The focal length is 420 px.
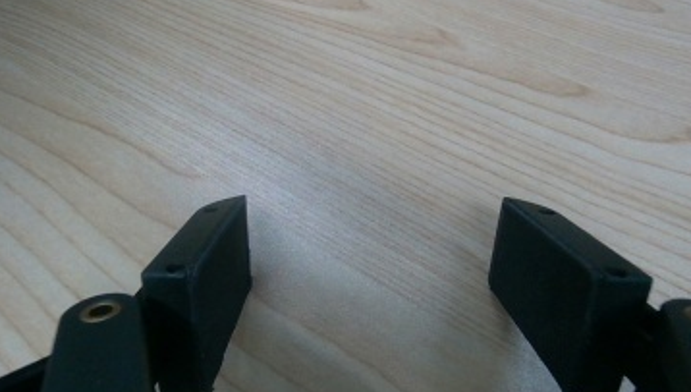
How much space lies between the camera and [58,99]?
5.39 inches

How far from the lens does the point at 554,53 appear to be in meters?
0.154

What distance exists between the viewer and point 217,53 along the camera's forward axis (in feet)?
0.492

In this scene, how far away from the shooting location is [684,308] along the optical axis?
0.064m

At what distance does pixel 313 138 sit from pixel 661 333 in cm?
9.7

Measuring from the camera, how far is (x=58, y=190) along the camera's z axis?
119 millimetres

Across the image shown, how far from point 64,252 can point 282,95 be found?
79 mm

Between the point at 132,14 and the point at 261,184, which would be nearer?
the point at 261,184

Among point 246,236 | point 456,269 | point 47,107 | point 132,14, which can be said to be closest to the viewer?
point 246,236

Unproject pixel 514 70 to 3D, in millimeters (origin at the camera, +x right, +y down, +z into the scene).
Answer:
(58, -43, 149)

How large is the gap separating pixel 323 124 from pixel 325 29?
45mm

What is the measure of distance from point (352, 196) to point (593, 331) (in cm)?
6.9

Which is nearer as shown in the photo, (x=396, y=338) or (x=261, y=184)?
(x=396, y=338)

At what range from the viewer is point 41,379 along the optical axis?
59 mm

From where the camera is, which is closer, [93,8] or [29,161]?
[29,161]

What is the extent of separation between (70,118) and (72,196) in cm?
3.1

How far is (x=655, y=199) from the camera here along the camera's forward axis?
0.403ft

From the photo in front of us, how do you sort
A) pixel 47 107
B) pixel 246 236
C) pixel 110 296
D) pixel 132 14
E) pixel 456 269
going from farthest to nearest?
pixel 132 14, pixel 47 107, pixel 456 269, pixel 246 236, pixel 110 296

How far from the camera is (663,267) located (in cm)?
11.2

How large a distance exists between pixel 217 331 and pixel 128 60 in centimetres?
11.7

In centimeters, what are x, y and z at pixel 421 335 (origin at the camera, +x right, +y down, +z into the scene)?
(1.8, 3.4, 10.1)

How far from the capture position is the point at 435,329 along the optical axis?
102 millimetres

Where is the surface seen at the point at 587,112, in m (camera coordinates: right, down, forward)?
(0.078, -0.027, 0.139)
